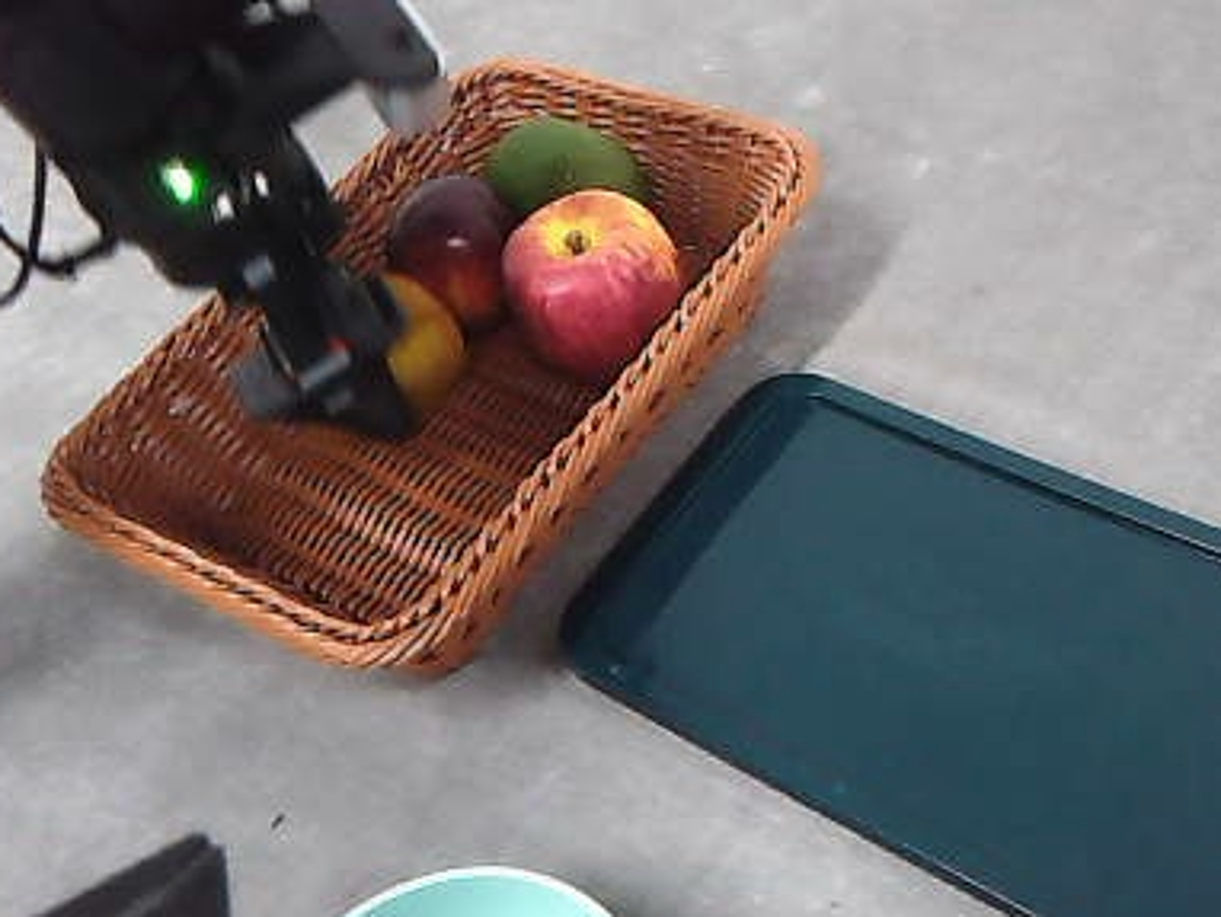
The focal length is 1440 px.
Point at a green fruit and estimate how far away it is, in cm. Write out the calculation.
Position in the image: (554, 161)
Edges: (483, 174), (632, 154)
Size in the image = sqrt((632 - 483)^2 + (174 - 154)^2) = 150 px
Real size ≈ 6.5 cm
Distance from the camera = focal length * real size / size in the image = 1440 * 6.5 / 150 = 62.4 cm
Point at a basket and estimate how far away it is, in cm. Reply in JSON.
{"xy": [314, 519], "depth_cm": 57.7}
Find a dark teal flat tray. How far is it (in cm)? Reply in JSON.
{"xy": [989, 666], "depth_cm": 49.7}
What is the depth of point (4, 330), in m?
0.688
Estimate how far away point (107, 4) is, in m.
0.394
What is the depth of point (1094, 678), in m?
0.489
